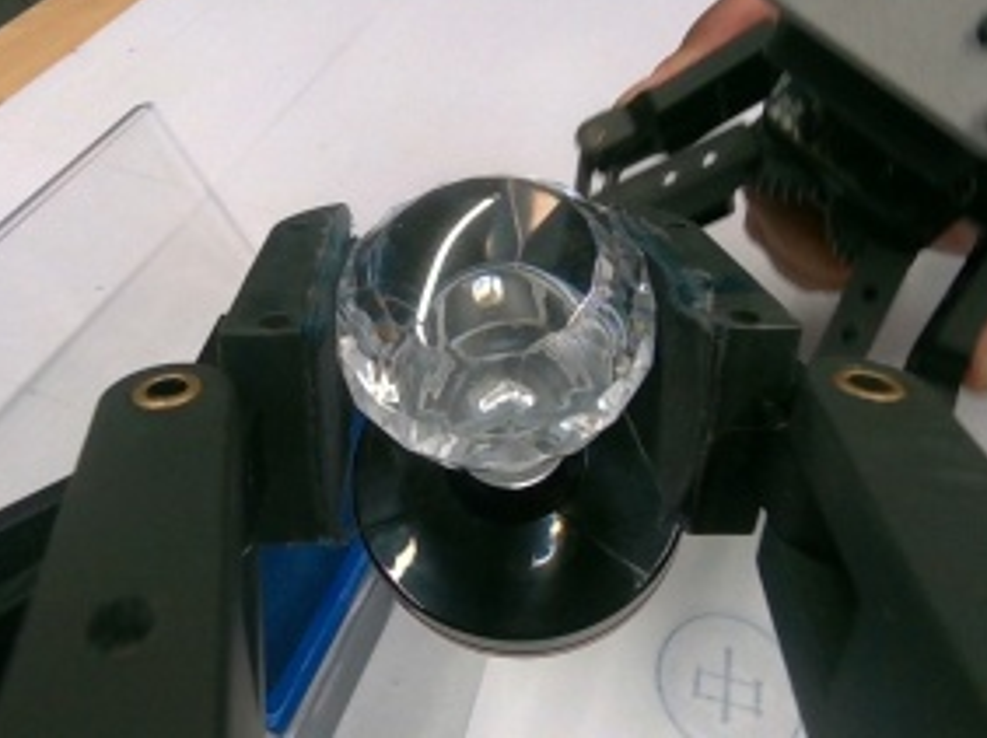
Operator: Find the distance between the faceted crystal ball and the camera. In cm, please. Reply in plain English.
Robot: In this image, the depth of the faceted crystal ball is roughly 9.5 cm.
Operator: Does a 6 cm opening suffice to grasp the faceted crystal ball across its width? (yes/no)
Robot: Yes.
